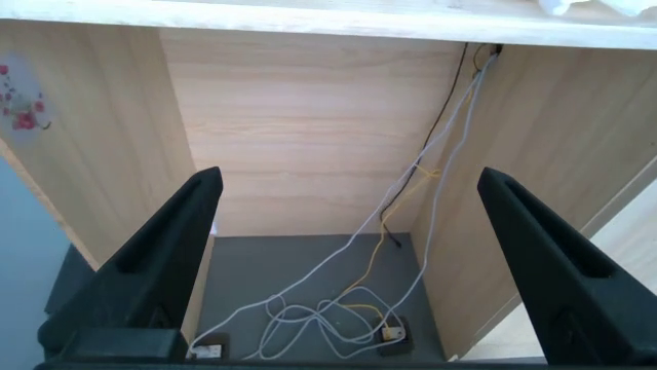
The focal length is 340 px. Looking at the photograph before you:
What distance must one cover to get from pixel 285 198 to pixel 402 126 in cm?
42.9

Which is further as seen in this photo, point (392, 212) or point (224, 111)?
point (392, 212)

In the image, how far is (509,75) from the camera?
2.419 ft

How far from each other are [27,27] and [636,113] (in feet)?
2.486

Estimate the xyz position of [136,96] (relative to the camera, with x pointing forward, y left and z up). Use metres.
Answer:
(0.621, 0.348, 0.180)

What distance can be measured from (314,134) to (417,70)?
12.03 inches

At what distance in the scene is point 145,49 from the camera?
0.661 m

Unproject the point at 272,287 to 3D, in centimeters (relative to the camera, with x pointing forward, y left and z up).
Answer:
(112.4, 18.4, -29.4)

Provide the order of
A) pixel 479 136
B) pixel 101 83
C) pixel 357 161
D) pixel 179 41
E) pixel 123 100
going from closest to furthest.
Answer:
pixel 101 83, pixel 123 100, pixel 179 41, pixel 479 136, pixel 357 161

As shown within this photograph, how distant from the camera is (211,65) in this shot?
780mm

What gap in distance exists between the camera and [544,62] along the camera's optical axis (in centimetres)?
64.4

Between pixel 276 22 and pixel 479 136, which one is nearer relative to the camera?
pixel 276 22

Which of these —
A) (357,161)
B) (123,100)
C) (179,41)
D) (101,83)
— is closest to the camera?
(101,83)

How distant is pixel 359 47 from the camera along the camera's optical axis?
783 mm

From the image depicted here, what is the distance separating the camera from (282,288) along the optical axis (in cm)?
112.6

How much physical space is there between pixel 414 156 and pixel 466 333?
503 mm

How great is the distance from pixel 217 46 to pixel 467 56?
570 mm

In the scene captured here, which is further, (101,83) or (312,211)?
(312,211)

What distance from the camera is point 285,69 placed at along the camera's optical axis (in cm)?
80.4

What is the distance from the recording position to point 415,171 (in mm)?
1067

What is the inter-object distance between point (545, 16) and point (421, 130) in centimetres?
70.0

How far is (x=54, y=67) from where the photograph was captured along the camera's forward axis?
1.350ft

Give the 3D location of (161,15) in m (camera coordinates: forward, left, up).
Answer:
(0.239, 0.116, 0.125)
